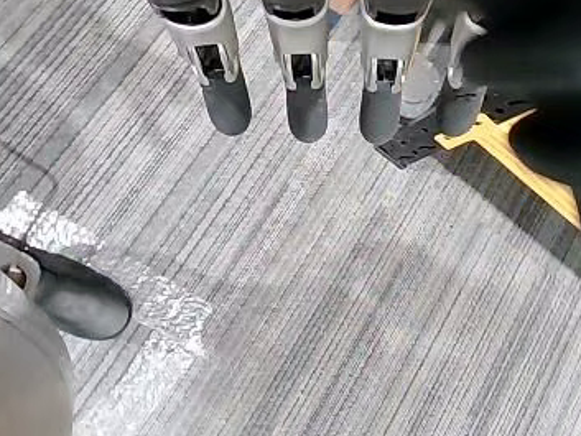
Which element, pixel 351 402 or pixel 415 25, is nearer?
pixel 415 25

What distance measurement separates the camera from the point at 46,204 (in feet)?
1.803

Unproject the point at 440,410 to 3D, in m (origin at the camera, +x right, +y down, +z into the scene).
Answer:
(0.193, 0.249, 0.621)

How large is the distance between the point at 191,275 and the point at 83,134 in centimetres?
19.5

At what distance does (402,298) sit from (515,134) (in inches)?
22.62

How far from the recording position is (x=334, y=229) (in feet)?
1.984

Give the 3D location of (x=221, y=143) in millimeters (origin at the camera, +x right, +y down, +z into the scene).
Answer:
(-78, -85, 587)

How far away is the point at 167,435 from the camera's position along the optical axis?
0.558m

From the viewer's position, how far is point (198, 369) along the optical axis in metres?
0.568

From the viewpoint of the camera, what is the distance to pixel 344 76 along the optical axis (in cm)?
61.8

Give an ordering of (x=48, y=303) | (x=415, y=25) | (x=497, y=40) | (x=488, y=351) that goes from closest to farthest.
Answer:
(x=497, y=40) → (x=415, y=25) → (x=48, y=303) → (x=488, y=351)

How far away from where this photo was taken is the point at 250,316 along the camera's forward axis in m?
0.581

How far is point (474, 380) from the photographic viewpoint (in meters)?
0.634

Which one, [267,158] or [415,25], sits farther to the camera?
[267,158]

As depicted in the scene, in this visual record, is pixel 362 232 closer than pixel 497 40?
No

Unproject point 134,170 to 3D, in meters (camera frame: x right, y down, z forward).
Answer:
(-0.172, -0.052, 0.572)

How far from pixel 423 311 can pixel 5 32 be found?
0.577 m

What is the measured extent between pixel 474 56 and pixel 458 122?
102 millimetres

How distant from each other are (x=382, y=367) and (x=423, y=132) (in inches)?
11.49

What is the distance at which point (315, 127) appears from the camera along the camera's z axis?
17.9 centimetres

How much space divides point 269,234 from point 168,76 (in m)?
0.215

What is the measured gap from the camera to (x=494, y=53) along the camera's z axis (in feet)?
0.193

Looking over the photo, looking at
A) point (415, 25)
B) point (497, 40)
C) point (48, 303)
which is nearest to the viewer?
point (497, 40)
